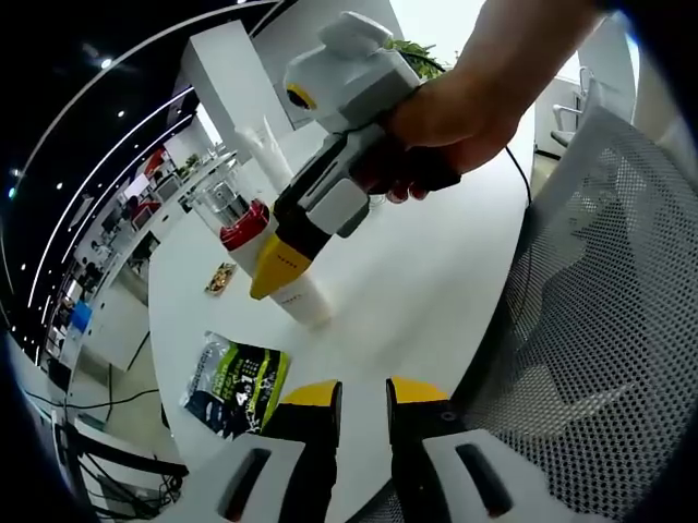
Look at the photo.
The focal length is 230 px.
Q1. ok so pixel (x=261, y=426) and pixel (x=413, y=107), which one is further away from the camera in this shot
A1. Pixel (x=261, y=426).

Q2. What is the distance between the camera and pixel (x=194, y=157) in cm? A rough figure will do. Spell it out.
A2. Three hundred fifty-six centimetres.

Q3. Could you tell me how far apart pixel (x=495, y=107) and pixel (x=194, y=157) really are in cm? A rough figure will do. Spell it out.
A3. Five hundred sixty-four centimetres.

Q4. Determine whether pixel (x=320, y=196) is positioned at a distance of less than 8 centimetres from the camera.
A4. No.

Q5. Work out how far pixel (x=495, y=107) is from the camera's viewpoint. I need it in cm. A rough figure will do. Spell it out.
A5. Nine centimetres.

